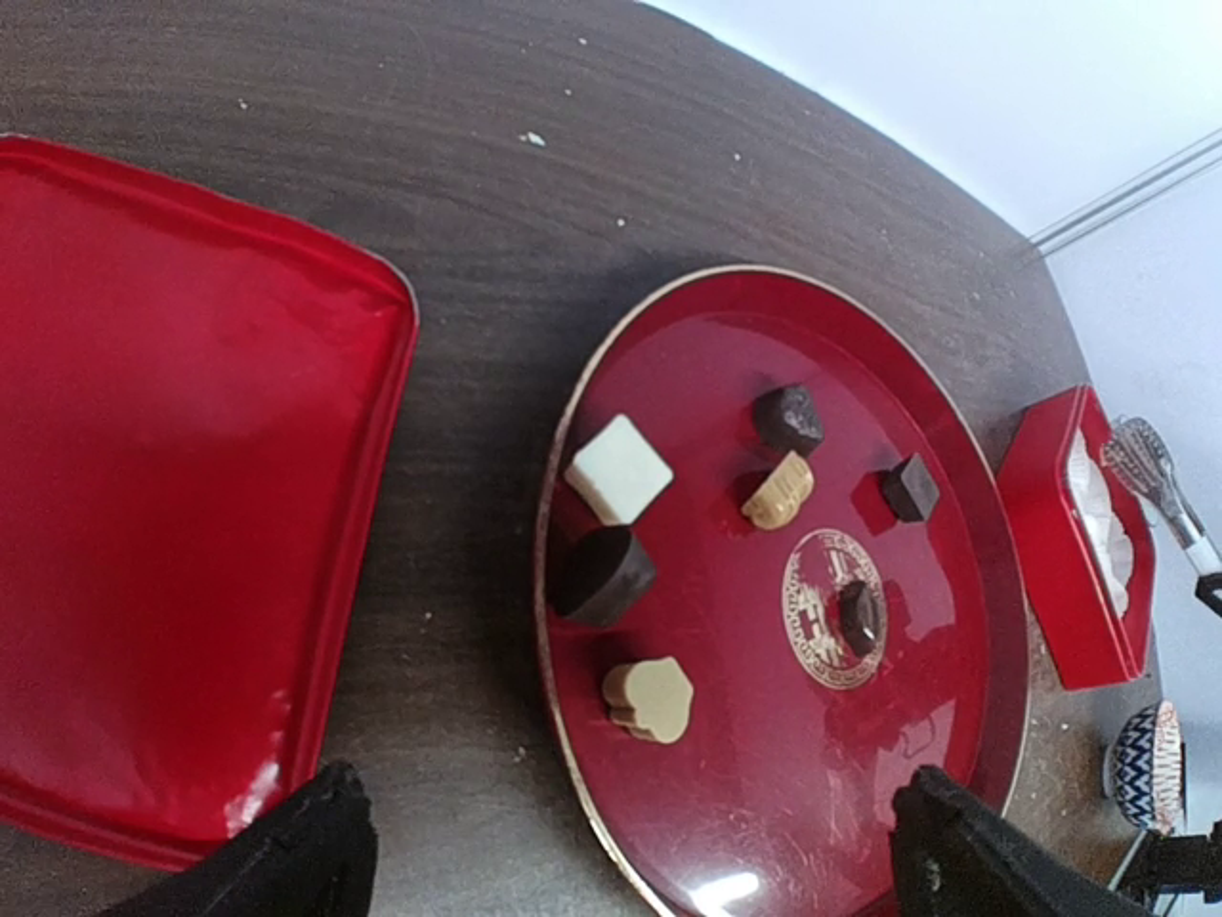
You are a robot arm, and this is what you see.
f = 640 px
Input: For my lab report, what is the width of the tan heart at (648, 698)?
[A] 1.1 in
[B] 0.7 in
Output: A
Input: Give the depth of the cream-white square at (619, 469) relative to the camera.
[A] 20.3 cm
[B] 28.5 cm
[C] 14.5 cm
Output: A
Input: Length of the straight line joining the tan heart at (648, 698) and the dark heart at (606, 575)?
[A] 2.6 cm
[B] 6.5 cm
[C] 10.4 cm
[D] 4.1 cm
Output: D
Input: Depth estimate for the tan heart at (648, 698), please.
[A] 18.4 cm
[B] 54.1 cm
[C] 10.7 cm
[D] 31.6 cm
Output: A
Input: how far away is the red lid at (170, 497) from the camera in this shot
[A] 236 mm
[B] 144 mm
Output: B
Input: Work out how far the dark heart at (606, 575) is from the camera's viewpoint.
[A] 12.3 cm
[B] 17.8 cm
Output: B
